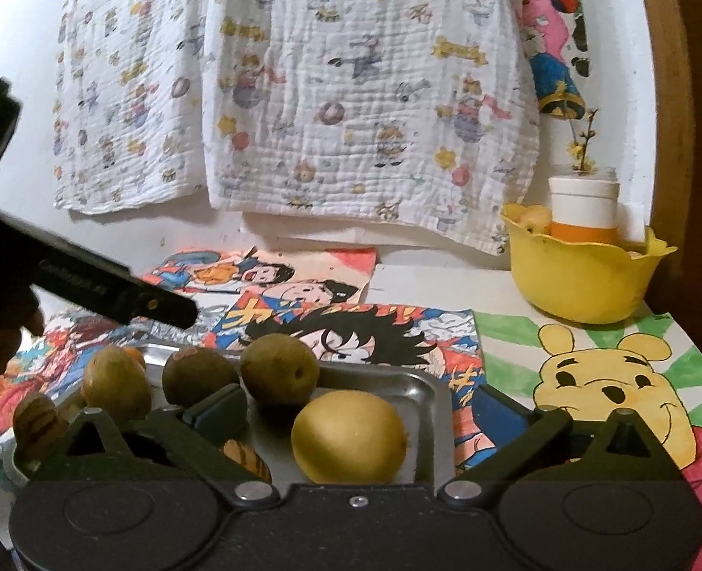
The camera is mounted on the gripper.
Work out how much farther the white-and-orange cup at (584, 208) lies from the camera than the metal tray at (421, 387) does. (Unit: millimeters) Reply in plain English. 53 mm farther.
i need the depth for the point at (321, 192)
(Unit: millimeters) Reply in plain English. 491 mm from the camera.
Judging by depth only, is the point at (435, 454) nearer to the viewer than the point at (491, 472)? No
Please tell me the depth of the point at (212, 279) as seen from the camera. (Unit: millimeters) Reply in plain English. Around 497 mm.
How far does the point at (328, 451) lie from the point of view of this shot? (Unit: millimeters) Reply in plain English. 156 mm, roughly.
Measure the white-and-orange cup at (584, 208) to the metal tray at (421, 387), straight line. (Unit: millimeters) Reply in plain English. Roughly 246 mm.
